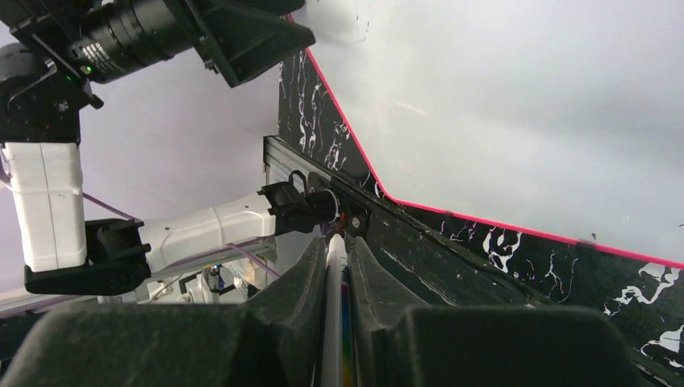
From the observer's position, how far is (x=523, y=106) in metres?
0.260

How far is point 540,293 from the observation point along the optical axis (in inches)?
15.00

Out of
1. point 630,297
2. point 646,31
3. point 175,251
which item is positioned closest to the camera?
point 646,31

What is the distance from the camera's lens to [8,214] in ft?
2.110

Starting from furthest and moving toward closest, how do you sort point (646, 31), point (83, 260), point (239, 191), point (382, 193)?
point (239, 191) → point (382, 193) → point (83, 260) → point (646, 31)

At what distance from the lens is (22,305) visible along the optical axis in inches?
26.62

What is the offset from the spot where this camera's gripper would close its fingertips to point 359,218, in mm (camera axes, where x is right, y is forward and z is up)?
(38, 477, -21)

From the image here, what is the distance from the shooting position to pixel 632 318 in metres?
0.314

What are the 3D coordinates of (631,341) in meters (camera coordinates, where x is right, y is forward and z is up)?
(0.266, 0.317, -0.133)

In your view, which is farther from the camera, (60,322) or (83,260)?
(83,260)

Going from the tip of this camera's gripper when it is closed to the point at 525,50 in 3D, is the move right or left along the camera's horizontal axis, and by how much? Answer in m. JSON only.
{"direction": "right", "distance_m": 0.129}

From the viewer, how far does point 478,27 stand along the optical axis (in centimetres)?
24.1

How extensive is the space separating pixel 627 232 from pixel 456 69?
187 millimetres

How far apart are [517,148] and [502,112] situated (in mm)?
36

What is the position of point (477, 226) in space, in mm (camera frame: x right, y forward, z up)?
(168, 432, -37)

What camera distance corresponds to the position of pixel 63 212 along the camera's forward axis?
370 mm

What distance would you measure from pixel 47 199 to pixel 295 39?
30.0 cm

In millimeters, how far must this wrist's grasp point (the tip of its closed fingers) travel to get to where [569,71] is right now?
194

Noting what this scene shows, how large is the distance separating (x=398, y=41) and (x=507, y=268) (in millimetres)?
284

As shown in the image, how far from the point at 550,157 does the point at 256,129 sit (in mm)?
718

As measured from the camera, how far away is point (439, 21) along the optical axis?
0.259m

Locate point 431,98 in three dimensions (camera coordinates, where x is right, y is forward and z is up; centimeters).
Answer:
(8.1, 32.0, 9.0)

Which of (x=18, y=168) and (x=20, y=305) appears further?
(x=20, y=305)

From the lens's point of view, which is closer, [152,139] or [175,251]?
[175,251]

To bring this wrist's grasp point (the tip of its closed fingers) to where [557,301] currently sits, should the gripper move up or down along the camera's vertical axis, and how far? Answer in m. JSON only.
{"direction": "down", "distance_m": 0.093}

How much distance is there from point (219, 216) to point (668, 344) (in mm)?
539

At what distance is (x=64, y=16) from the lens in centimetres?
26.9
